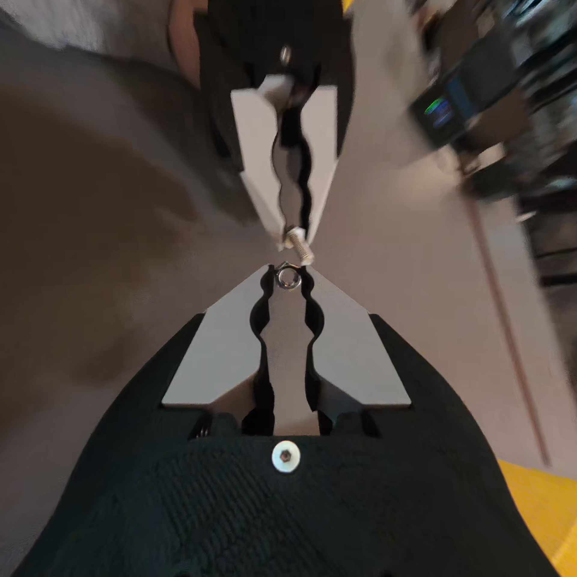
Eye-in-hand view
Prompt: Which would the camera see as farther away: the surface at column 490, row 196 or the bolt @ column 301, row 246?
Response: The surface at column 490, row 196

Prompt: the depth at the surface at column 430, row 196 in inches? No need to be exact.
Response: Approximately 14in

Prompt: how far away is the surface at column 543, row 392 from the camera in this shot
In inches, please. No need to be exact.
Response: Approximately 17in

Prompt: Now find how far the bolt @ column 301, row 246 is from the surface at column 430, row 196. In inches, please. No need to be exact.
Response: Approximately 11in

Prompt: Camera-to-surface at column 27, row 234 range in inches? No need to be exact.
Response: Approximately 6in

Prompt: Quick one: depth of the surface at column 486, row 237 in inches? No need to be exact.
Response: Approximately 16in

